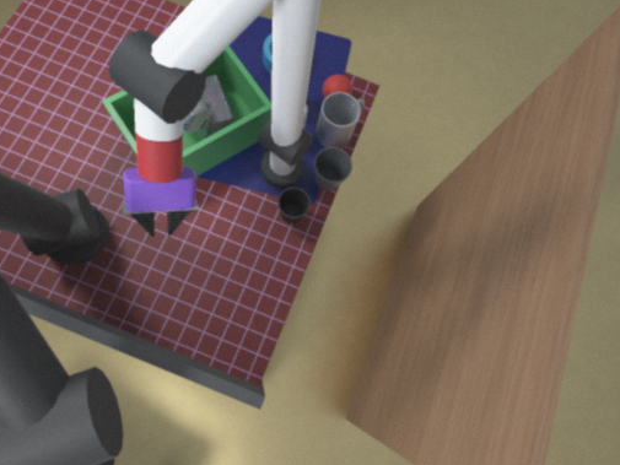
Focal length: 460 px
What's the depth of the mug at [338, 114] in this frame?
44.1 in.
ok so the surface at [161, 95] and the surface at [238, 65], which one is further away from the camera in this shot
The surface at [238, 65].
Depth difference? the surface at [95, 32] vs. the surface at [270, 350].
6.4 in.
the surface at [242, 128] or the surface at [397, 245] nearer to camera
The surface at [242, 128].
